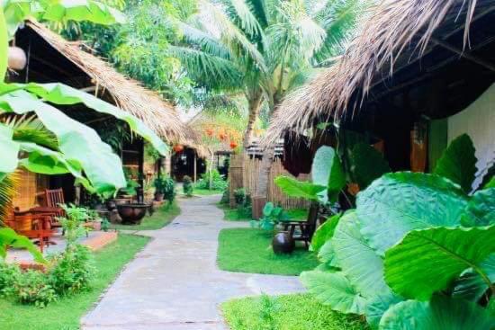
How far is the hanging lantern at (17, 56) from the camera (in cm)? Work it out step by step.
Edges: (16, 46), (16, 70)
Physical size ~ 23.1 cm
Apparent size = 70 - 46 = 24 px
Focal length ~ 490 px
Distance = focal length * physical size / apparent size = 490 * 23.1 / 24 = 471.6 cm
